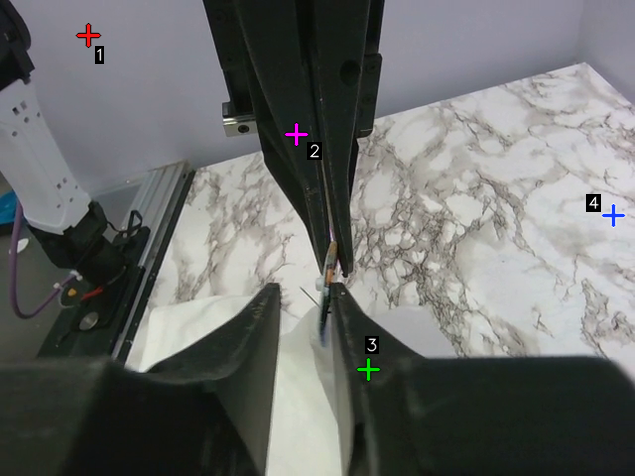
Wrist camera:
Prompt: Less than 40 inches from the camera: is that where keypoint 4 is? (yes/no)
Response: Yes.

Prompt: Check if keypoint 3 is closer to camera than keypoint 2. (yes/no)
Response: Yes.

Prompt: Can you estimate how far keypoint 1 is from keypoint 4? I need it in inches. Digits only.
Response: 31.2

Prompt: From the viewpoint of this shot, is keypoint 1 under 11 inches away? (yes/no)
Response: No.

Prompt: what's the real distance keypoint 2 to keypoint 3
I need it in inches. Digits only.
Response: 4.2

